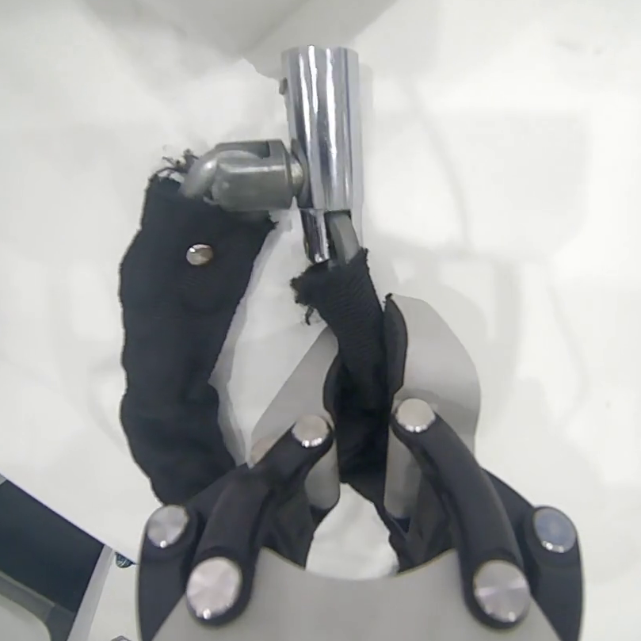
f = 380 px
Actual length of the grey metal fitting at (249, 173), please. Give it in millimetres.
The real-world length of the grey metal fitting at (249, 173) comes to approximately 30 mm.

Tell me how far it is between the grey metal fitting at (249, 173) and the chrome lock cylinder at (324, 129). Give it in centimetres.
Measured point to point, the grey metal fitting at (249, 173) and the chrome lock cylinder at (324, 129) are 2.0 cm apart.

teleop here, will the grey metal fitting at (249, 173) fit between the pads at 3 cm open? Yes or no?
Yes

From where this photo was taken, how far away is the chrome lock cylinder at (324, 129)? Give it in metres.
The z-distance from the camera to the chrome lock cylinder at (324, 129) is 0.086 m.

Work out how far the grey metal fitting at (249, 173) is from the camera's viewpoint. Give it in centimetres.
Along the camera's viewing axis, the grey metal fitting at (249, 173) is 8.8 cm out.

